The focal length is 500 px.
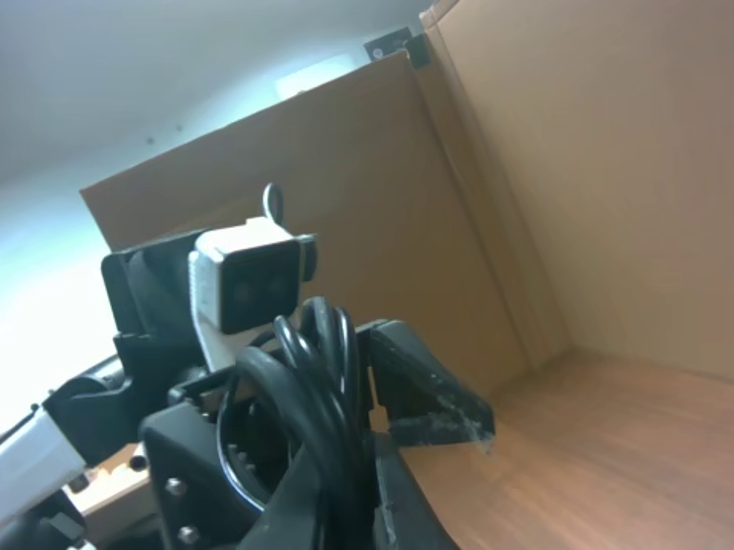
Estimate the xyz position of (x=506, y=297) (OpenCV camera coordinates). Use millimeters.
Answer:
(299, 48, 1072)

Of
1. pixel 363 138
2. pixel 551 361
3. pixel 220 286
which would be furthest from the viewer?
pixel 551 361

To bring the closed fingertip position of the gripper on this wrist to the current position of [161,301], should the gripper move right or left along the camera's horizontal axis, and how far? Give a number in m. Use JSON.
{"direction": "left", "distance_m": 0.117}

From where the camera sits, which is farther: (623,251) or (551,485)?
(623,251)

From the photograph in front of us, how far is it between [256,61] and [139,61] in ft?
1.555

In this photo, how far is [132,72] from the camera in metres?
2.008

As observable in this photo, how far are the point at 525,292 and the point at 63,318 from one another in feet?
6.427

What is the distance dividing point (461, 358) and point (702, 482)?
1.602 ft

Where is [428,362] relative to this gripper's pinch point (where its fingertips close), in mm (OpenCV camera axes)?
(32, 7, 142)

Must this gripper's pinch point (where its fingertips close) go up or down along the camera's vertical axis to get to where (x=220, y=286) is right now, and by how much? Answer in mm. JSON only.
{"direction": "up", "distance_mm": 30}

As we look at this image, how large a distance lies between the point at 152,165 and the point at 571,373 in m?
0.919

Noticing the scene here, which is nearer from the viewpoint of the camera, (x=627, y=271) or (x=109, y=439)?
(x=109, y=439)

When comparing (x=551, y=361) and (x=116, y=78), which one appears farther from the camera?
(x=116, y=78)

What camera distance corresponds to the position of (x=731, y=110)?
0.592m

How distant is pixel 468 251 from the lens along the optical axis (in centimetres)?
105.4

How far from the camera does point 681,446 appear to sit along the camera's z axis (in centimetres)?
69.5

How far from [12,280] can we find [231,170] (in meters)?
1.683

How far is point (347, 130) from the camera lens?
100.1 centimetres

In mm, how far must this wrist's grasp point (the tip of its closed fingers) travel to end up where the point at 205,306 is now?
146

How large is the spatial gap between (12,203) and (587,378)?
2.252 m

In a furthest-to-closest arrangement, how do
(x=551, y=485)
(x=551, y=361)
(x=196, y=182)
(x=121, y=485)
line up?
(x=121, y=485) → (x=551, y=361) → (x=196, y=182) → (x=551, y=485)

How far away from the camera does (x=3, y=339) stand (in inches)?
81.15

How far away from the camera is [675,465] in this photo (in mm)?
670

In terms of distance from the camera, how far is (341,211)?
997 millimetres

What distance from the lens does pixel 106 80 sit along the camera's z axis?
1993mm

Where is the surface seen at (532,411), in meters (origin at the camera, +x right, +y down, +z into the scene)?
(0.313, 0.259, 0.944)

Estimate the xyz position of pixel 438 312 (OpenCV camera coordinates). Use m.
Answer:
(0.148, 0.078, 1.041)
